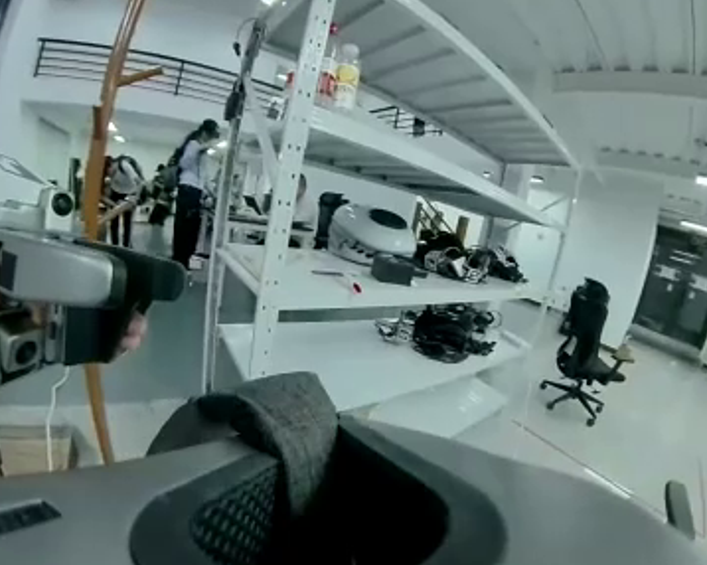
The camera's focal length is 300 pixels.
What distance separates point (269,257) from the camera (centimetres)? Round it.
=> 64 cm
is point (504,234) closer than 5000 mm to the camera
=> yes
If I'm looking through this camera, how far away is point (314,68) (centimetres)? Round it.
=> 55 cm
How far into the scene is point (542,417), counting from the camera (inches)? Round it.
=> 93 in
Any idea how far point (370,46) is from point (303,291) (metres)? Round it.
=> 0.90 m
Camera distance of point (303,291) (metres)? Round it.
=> 0.76 m
